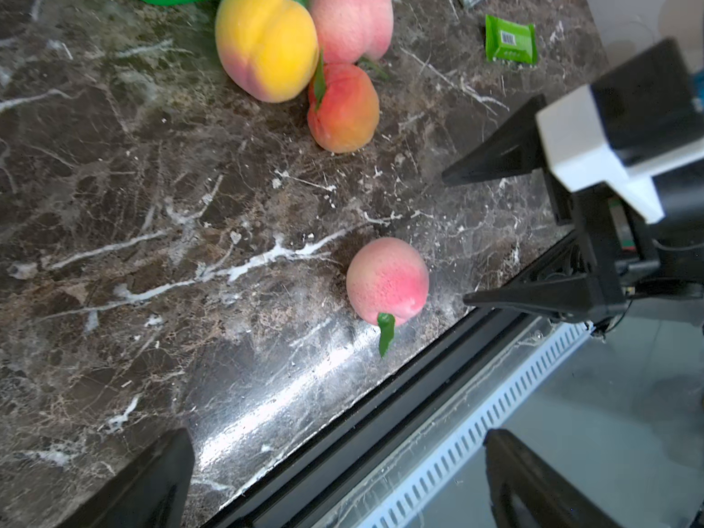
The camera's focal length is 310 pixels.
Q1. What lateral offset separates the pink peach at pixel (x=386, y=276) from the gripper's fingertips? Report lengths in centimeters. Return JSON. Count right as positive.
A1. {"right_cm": 4.1}

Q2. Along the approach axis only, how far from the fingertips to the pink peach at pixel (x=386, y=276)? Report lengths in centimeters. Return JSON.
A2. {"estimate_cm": 16.0}

